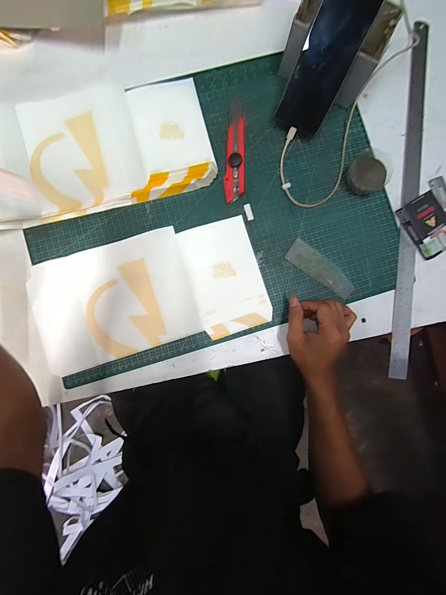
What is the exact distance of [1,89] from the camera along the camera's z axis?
40.2cm

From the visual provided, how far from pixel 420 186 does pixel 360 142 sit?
13.2 cm

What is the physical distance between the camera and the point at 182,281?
1.296 feet

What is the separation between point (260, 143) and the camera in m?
0.42

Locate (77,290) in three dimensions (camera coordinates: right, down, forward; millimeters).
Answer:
(-228, -12, 387)

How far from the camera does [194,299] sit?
0.40 m

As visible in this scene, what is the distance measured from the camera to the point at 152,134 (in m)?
0.40

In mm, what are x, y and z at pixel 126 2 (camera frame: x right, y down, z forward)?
(-158, -481, 404)

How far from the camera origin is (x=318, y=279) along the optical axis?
0.41m

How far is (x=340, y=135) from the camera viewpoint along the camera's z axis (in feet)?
1.40

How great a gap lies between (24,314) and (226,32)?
23.54 inches

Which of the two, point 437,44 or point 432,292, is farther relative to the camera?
point 437,44

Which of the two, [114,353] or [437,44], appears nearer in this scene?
[114,353]

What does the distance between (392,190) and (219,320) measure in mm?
384

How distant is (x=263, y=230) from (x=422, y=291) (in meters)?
0.29

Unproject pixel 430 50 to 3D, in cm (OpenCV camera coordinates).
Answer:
(39.2, -46.6, 46.6)

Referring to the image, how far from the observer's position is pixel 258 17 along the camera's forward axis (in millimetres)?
442

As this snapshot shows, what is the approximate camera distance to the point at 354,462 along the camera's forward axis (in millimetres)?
367

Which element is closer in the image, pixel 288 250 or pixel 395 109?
pixel 288 250

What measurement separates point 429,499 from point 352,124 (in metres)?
1.52
